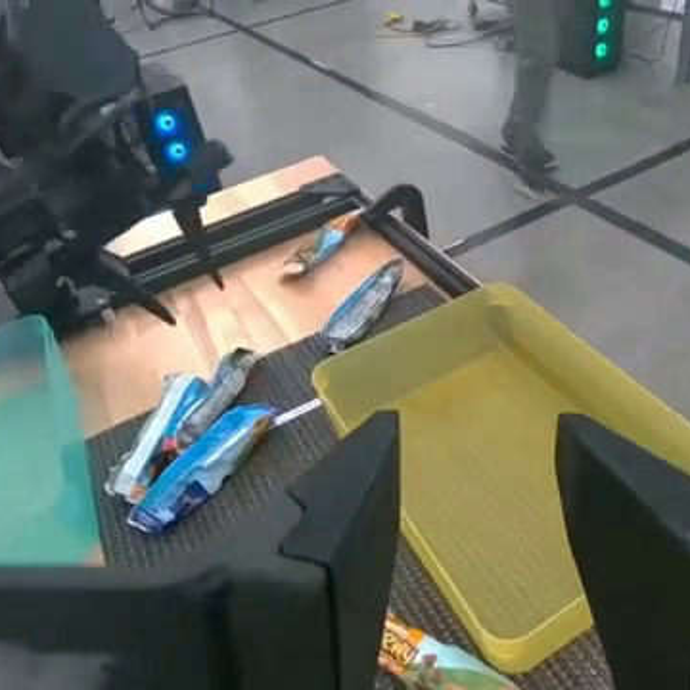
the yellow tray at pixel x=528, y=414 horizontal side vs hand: right
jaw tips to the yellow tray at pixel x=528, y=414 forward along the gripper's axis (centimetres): 35.0
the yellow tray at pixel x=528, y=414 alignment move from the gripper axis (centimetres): right 7.5, then down 17.5
